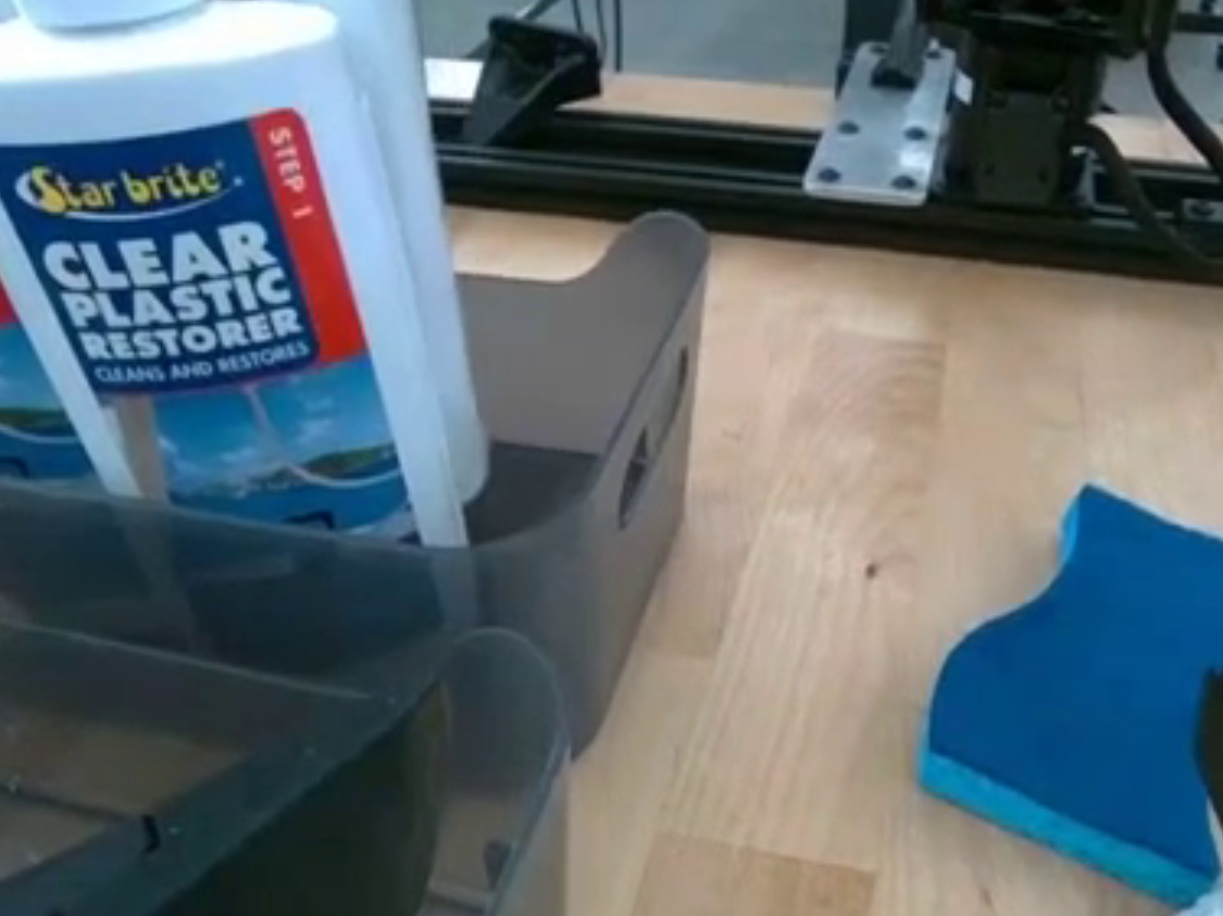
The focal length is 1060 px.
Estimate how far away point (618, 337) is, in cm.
29.7
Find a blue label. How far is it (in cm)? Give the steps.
Pixel: (171, 223)
Endpoints: (87, 371), (349, 293)
Span in pixels = √((349 - 87)² + (371 - 293)²) = 273 px
Real span ≈ 4.9 cm
Distance from the camera = focal length · real span / span in pixels = 1060 · 4.9 / 273 = 19.0 cm
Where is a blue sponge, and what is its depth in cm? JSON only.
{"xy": [1071, 689], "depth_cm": 24.2}
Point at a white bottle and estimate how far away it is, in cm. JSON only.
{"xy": [148, 118], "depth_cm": 16.3}
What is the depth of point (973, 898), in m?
0.221
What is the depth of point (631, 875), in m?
0.227
